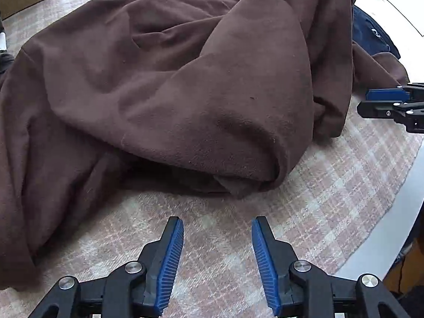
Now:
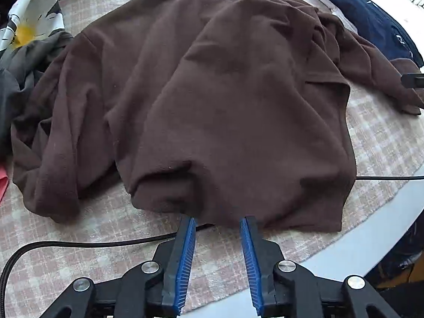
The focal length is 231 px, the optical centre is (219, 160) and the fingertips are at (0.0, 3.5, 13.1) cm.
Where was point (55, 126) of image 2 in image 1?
out of view
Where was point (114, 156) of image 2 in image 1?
[67, 201]
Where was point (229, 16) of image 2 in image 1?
[189, 18]
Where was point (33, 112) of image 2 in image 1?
out of view
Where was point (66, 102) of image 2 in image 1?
[4, 143]
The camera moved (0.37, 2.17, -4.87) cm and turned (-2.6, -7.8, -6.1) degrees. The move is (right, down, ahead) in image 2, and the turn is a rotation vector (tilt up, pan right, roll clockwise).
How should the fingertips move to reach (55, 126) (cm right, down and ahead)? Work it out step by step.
In image 1: out of view, so can't triangulate
Depth: about 18.6 cm
Right of the camera: about -16.3 cm
Down from the camera: about -3.4 cm
Offset = (right, down, depth) - fingertips = (-16.3, -3.4, 18.6) - (0.0, 3.5, 13.1) = (-16.3, -6.9, 5.5) cm
Between the fingers? no
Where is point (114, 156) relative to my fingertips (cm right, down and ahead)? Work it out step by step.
In image 1: (67, 201)
Lens distortion: too large to triangulate
Depth: about 20.8 cm
Right of the camera: about -10.1 cm
Down from the camera: about -0.4 cm
Offset = (right, down, depth) - fingertips = (-10.1, -0.4, 20.8) - (0.0, 3.5, 13.1) = (-10.1, -3.9, 7.7) cm
Between the fingers? no
